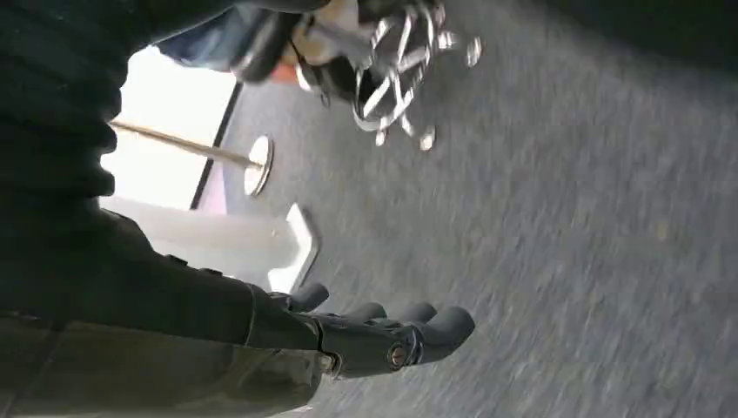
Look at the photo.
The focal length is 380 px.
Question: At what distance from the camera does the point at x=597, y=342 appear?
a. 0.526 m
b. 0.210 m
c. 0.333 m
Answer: a

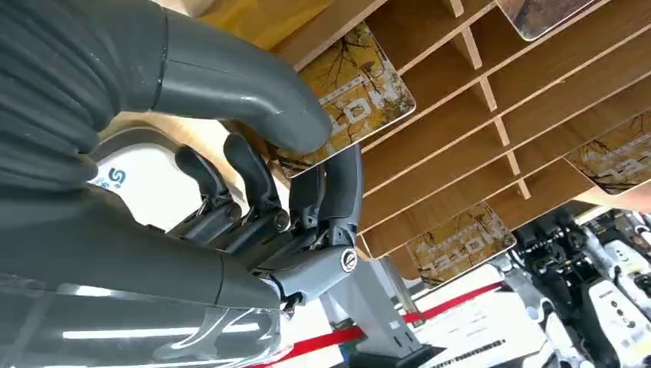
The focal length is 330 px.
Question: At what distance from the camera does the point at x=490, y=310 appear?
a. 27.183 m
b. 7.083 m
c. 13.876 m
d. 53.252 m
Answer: b

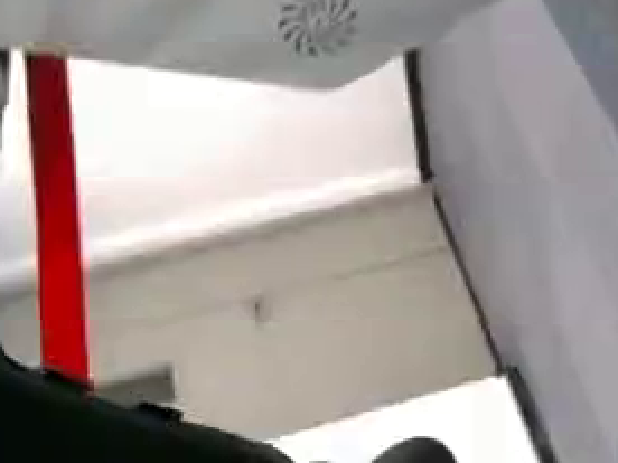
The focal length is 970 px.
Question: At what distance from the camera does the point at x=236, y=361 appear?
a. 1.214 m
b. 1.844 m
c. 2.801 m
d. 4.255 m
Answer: d

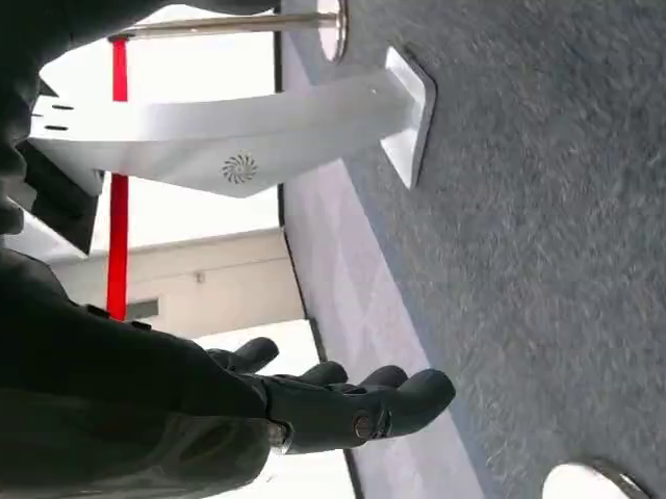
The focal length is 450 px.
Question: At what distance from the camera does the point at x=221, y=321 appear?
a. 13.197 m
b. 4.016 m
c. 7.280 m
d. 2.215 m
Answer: b

